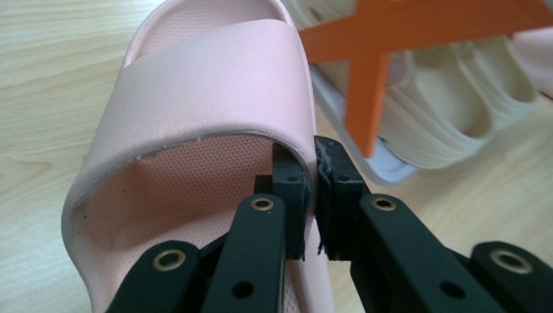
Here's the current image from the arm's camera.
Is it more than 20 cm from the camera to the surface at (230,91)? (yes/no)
no
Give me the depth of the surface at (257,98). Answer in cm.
9.3 cm
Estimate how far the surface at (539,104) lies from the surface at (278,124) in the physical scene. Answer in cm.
49.3 cm
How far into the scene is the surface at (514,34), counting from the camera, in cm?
13.6 cm
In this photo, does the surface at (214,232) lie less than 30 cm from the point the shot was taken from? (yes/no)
yes
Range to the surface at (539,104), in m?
0.402 m
